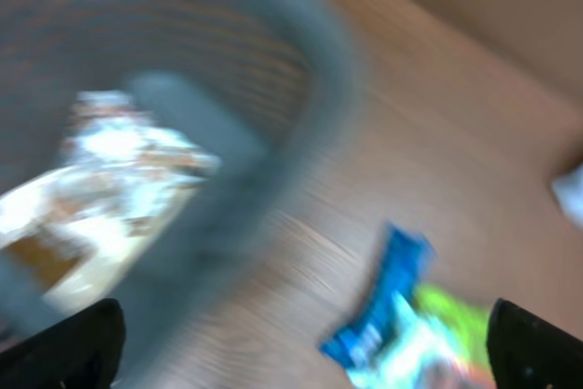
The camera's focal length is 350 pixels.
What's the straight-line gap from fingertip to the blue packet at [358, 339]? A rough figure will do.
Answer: 383 millimeters
